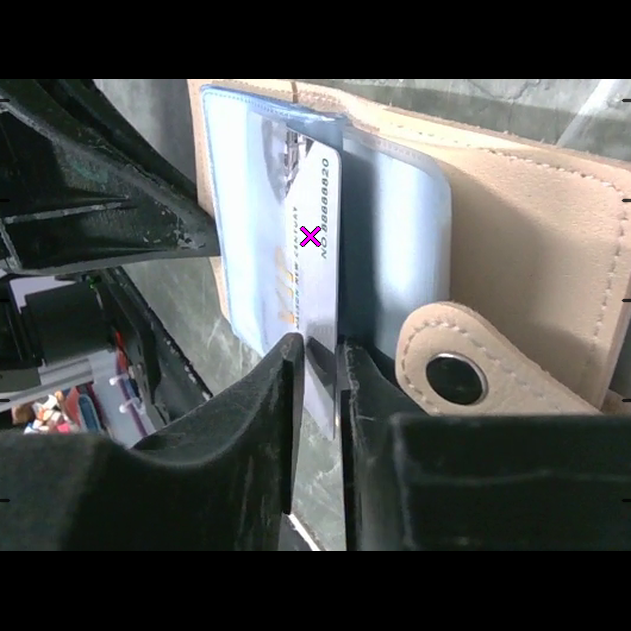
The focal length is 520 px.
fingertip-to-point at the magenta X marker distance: 4 cm
